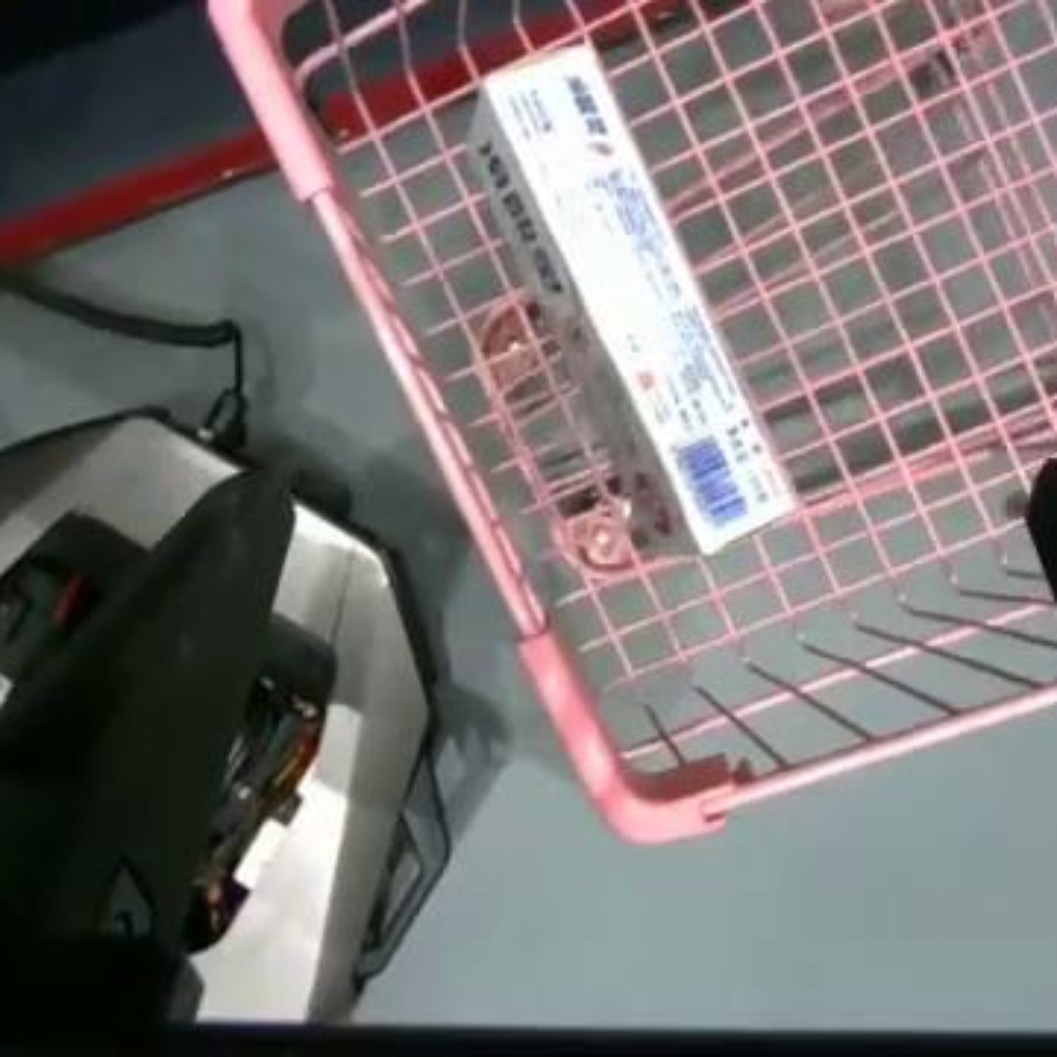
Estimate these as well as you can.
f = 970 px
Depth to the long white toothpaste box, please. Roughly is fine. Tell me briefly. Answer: Looks like 37 centimeters.
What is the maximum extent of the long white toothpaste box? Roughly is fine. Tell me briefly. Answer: I'd put the long white toothpaste box at 20 centimeters.
